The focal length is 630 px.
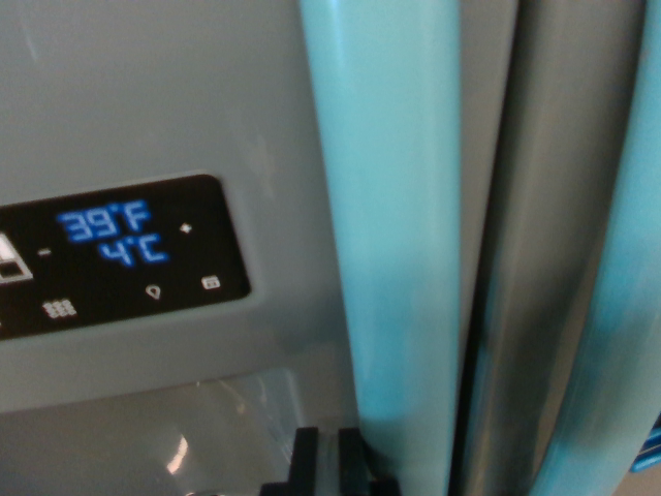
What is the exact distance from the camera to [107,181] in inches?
5.33

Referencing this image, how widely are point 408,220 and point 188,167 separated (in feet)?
0.170

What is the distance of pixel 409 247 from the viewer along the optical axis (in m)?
0.112

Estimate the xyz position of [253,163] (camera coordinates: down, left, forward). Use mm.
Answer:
(-19, 17, 134)

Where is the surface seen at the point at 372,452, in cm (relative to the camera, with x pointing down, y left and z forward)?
(4.5, -0.9, 14.6)

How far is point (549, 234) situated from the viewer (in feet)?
0.414

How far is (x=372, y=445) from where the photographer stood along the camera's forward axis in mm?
144

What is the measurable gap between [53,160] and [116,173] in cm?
1.3

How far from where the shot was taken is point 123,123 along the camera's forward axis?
12.8 centimetres

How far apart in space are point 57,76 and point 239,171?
3.9 centimetres

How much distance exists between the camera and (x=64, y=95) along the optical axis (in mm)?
125

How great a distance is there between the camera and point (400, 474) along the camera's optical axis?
146mm

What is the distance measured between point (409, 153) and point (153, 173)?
6.0 centimetres

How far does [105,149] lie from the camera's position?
0.430 ft

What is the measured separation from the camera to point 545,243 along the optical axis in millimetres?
127

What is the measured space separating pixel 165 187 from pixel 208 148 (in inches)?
0.54

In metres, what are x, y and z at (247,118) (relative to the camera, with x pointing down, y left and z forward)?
(-0.028, 0.018, 0.128)

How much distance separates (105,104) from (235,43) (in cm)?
2.9
